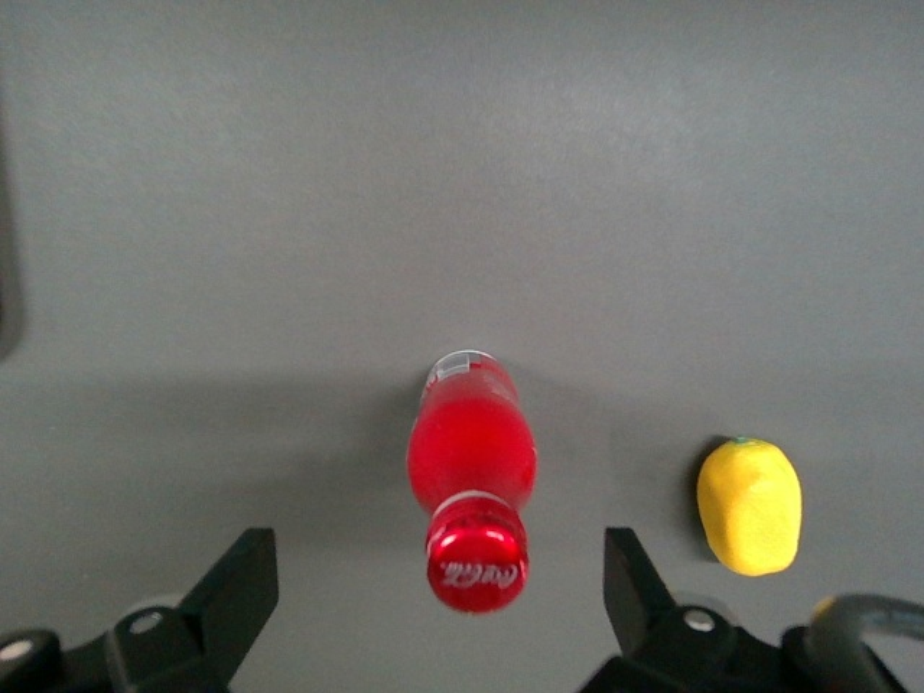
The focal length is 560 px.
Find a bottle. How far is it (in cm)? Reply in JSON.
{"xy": [472, 448], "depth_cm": 18.8}
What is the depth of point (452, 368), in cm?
29.4
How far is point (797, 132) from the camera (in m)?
0.308
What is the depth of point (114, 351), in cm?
31.5
